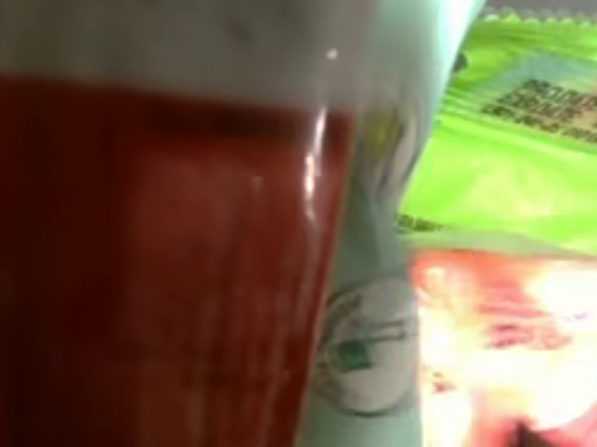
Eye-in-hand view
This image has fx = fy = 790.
Operator: What's the distance from my viewpoint to the spot at pixel (x=153, y=288)? Answer in cm.
Robot: Approximately 7.0 cm.
Operator: I'd like the distance from the camera to the spot at pixel (x=385, y=416). Answer in cm.
Robot: Depth: 7.6 cm.
Operator: I'd like the distance from the camera to the spot at pixel (x=170, y=264). Answer in cm.
Robot: I'd estimate 7.1 cm.
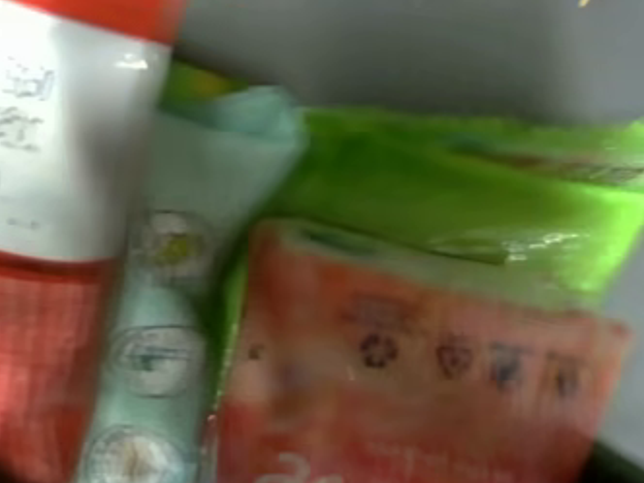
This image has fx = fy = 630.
Operator: What's the distance from my viewpoint to the spot at pixel (x=130, y=299)? Answer in cm.
Robot: Approximately 8.6 cm.
Operator: I'd like the distance from the camera to the spot at pixel (x=266, y=32). Answer in cm.
Robot: Depth: 11.6 cm.
Operator: I'd like the distance from the camera to the spot at pixel (x=161, y=445). Answer in cm.
Robot: I'd estimate 8.9 cm.
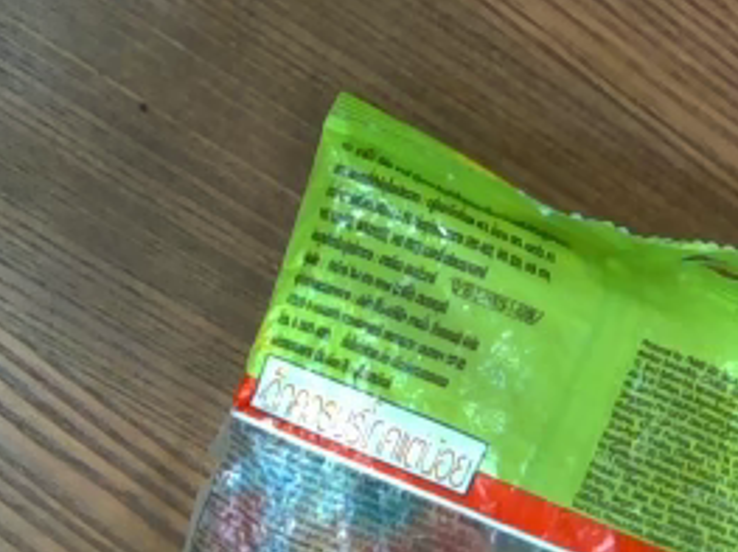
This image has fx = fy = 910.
Operator: What's the distance from my viewpoint to the spot at pixel (x=43, y=91)? Answer in cm.
Robot: Approximately 20.0 cm.
Operator: I'd like the distance from the camera to the spot at pixel (x=441, y=486). Answer in cm.
Robot: Depth: 19.5 cm.
Operator: I'd like the distance from the camera to the spot at pixel (x=439, y=516). Answer in cm.
Robot: I'd estimate 19.5 cm.
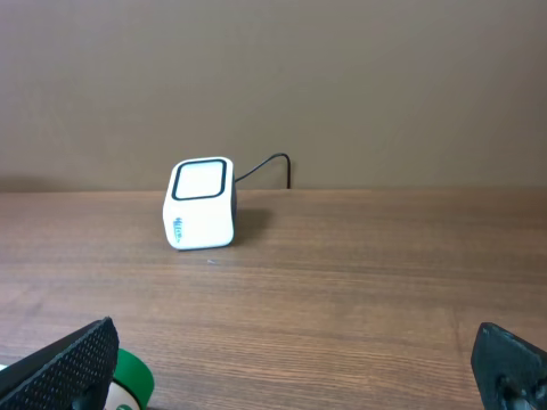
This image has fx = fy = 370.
Operator: What's the distance from my viewpoint to the spot at pixel (x=319, y=124)? Answer in cm.
Robot: Approximately 58.7 cm.
Operator: I'd like the distance from the camera to the spot at pixel (x=465, y=156). Answer in cm.
Robot: Depth: 55.8 cm.
Operator: I'd like the distance from the camera to the spot at pixel (x=336, y=134). Answer in cm.
Robot: I'd estimate 58.9 cm.
